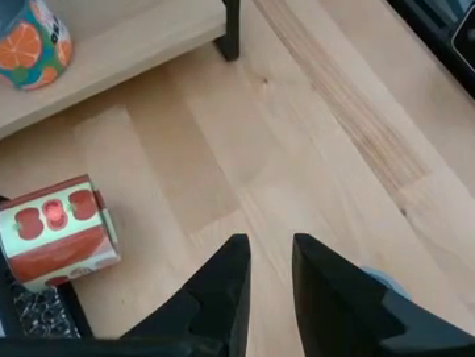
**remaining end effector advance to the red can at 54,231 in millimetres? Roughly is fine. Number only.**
129

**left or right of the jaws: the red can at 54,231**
left

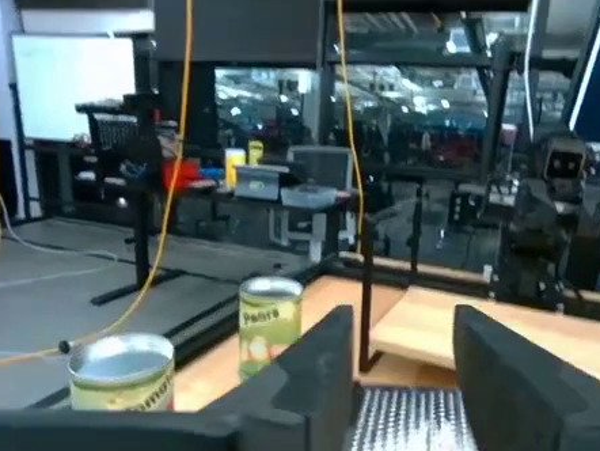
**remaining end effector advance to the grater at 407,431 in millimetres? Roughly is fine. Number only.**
153

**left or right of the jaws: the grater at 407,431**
right

